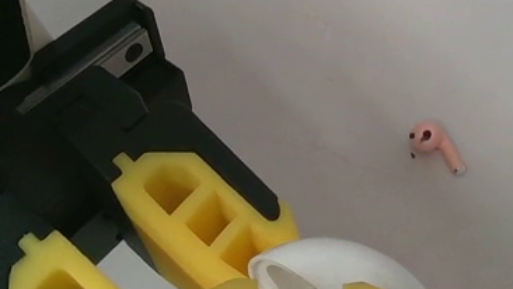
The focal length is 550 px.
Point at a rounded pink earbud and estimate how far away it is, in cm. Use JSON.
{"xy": [429, 135], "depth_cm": 26.6}
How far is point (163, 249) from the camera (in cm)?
12.5
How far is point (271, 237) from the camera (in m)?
0.127
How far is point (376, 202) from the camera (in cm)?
26.9
